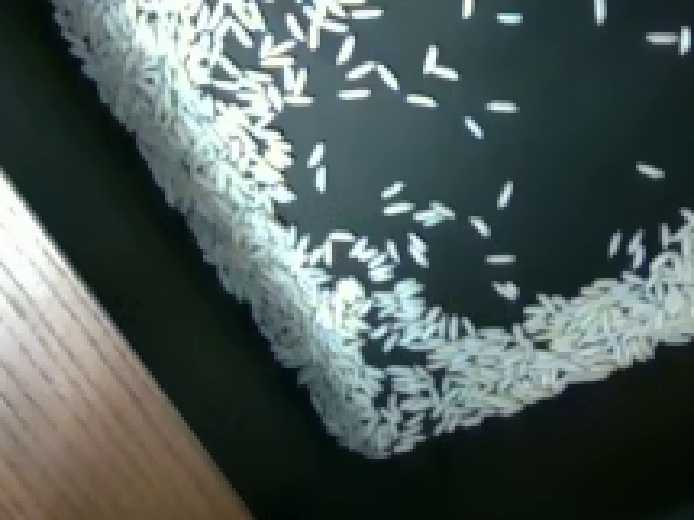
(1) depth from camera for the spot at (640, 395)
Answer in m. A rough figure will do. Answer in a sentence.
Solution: The camera is separated from the spot at (640, 395) by 0.25 metres.
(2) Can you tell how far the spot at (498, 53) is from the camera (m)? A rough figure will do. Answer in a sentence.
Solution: The camera is separated from the spot at (498, 53) by 0.22 metres.
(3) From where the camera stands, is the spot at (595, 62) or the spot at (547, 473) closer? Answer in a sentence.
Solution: Of the spot at (595, 62) and the spot at (547, 473), the one in front from the camera's view is the spot at (595, 62).
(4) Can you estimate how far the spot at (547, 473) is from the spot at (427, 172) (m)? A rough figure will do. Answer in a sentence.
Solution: The 3D distance between the spot at (427, 172) and the spot at (547, 473) comes to 0.08 metres.
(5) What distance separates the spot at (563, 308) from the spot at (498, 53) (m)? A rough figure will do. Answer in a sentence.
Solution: The segment joining the spot at (563, 308) and the spot at (498, 53) has a length of 0.07 metres.
